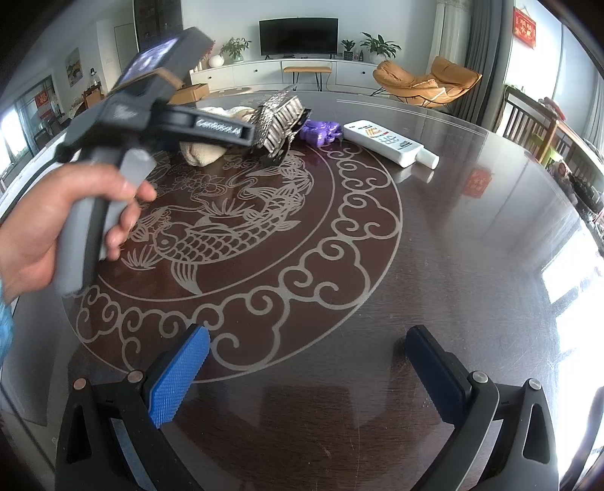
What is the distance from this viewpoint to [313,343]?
0.11 meters

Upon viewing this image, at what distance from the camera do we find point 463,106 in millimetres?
1585

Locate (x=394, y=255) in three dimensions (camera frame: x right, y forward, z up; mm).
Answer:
(58, 145, 2)

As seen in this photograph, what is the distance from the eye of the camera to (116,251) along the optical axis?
0.441ft

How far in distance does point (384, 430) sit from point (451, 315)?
3.04 inches

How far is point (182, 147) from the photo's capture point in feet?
0.61

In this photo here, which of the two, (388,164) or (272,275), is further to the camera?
(388,164)

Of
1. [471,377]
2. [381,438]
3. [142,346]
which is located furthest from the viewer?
[142,346]

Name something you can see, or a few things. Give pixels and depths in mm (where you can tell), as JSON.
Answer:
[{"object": "dark round table", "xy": [471, 264], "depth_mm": 139}, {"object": "black television", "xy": [298, 36]}, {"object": "orange lounge chair", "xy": [426, 83], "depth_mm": 1121}, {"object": "long white cabinet", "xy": [264, 74], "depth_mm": 2043}]

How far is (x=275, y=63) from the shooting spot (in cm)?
192.6

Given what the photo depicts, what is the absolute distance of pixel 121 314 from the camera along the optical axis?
0.384 feet

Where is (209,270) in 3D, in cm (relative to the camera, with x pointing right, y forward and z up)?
(-6.1, 13.9, -0.7)

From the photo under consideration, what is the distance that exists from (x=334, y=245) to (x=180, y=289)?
0.10 m

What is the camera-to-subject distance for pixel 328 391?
98mm

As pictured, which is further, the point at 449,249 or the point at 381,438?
the point at 449,249

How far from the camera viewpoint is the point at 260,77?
6.818ft

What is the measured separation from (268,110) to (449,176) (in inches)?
7.79

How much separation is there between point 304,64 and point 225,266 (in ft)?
9.15
